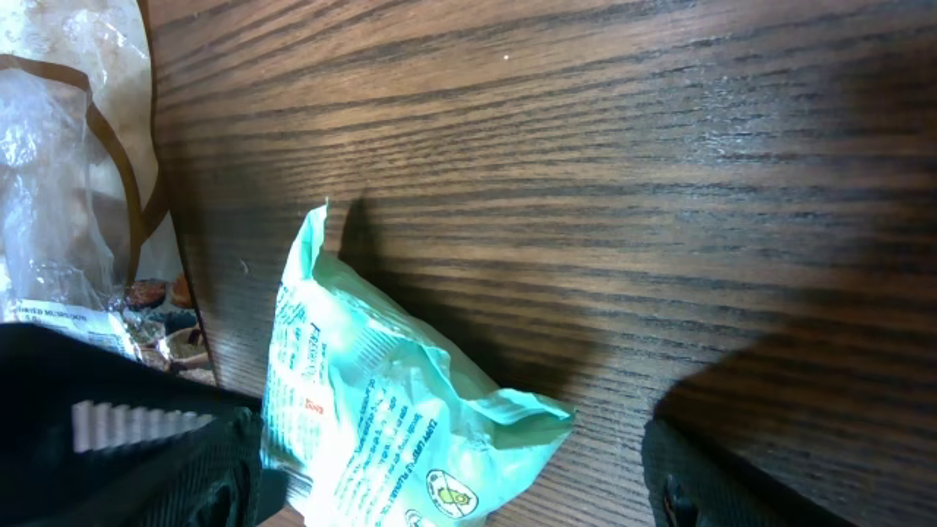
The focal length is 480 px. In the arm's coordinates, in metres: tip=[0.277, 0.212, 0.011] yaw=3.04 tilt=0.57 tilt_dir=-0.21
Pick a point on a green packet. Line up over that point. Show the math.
Green packet: at (412, 447)
Spot straight below the gripper: (463, 435)
Offset right in the image: about -0.012 m
Offset up in the image: about -0.007 m
Image right, in the arm's axes = (cos(yaw), sin(yaw)) = (cos(3.04), sin(3.04)) = (-0.995, 0.101)
Image up, in the arm's axes = (-sin(yaw), cos(yaw)) = (-0.101, -0.995)
Move = offset right * image right + offset up * image up = -0.012 * (-0.995, 0.101) + (-0.007) * (-0.101, -0.995) = (0.013, 0.006) m
New position = tip + move = (0.277, 0.212) + (0.013, 0.006) = (0.290, 0.218) m
Distance to move = sqrt(0.013^2 + 0.006^2) = 0.014 m
Already lined up (within 0.02 m)? 0.014 < 0.02, so yes
